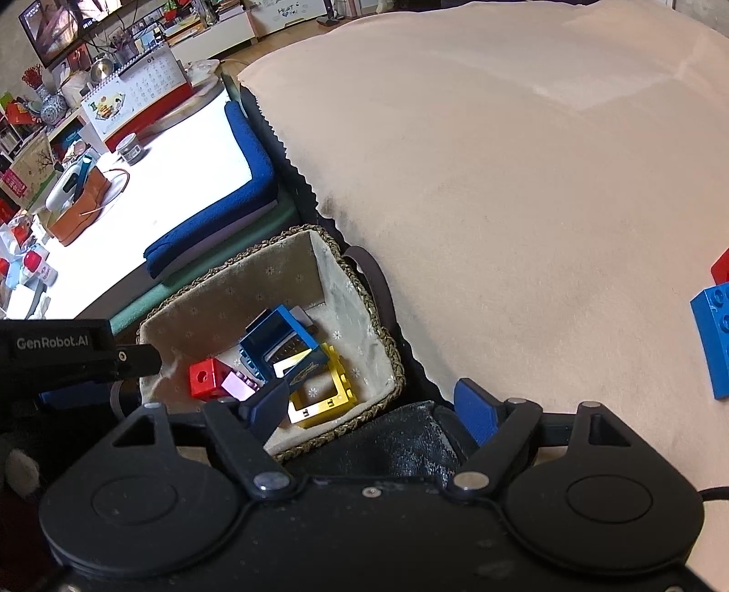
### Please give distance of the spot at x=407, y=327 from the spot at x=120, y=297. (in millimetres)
A straight line from the spot at x=407, y=327 to the spot at x=120, y=297 would be 428 millimetres long.

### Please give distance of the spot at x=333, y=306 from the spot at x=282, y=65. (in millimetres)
A straight line from the spot at x=333, y=306 to the spot at x=282, y=65 would be 426 millimetres long.

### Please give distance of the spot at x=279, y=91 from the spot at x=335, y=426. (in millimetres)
A straight line from the spot at x=279, y=91 to the spot at x=335, y=426 would be 440 millimetres long.

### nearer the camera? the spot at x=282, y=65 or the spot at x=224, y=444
Between the spot at x=282, y=65 and the spot at x=224, y=444, the lens is nearest to the spot at x=224, y=444.

